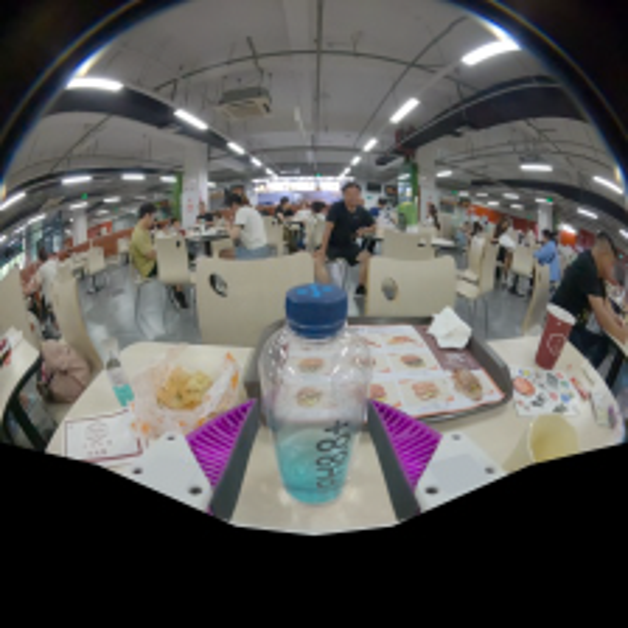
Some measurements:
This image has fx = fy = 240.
* **the point at (x=234, y=262) depth from viewpoint:** 0.65 m
* **the point at (x=259, y=169)-the point at (x=469, y=360) closer to camera:** the point at (x=469, y=360)
* **straight-line distance the point at (x=234, y=262) to the point at (x=259, y=169):** 7.80 m
* **dist the point at (x=133, y=365) to the point at (x=377, y=228):** 2.29 m
* **the point at (x=346, y=270) depth (from camera):** 2.64 m
